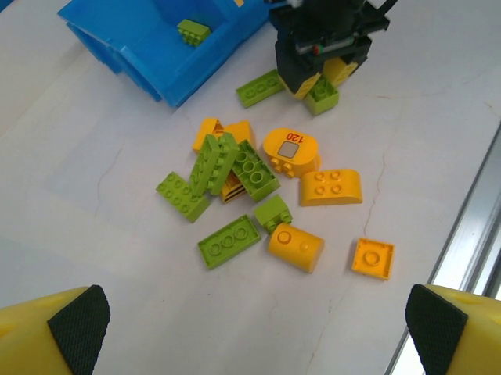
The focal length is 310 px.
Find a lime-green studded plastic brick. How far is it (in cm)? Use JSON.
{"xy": [236, 237], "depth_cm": 32.8}
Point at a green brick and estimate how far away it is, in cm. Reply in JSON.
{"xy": [253, 172], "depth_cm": 31.8}
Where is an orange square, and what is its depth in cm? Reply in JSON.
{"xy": [373, 259], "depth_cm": 27.8}
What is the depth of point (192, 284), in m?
0.33
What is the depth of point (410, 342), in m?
0.25
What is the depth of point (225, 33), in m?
0.43
